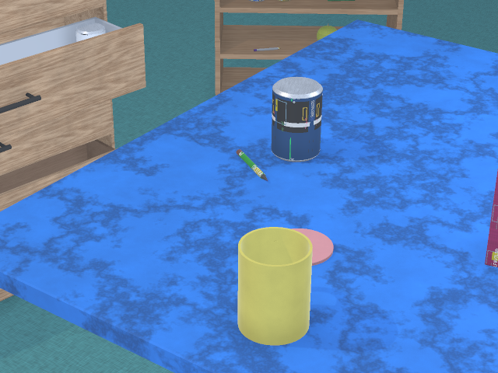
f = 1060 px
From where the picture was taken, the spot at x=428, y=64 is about 1.9m away.
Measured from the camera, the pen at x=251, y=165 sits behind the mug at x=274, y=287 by 0.4m.
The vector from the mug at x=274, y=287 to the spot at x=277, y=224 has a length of 0.3m.
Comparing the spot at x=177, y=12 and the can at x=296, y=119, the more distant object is the spot at x=177, y=12.
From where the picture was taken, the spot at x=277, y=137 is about 1.6m away.
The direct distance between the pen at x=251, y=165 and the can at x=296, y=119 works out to 0.1m.
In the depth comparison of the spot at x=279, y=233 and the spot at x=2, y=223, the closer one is the spot at x=279, y=233.
